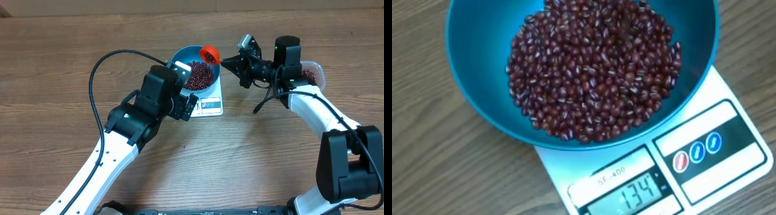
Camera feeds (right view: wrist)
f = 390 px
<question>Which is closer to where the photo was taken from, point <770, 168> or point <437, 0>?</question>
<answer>It's point <770, 168>.</answer>
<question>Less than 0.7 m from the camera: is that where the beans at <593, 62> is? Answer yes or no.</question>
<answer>Yes.</answer>
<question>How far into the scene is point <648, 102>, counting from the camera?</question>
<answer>Around 0.270 m.</answer>
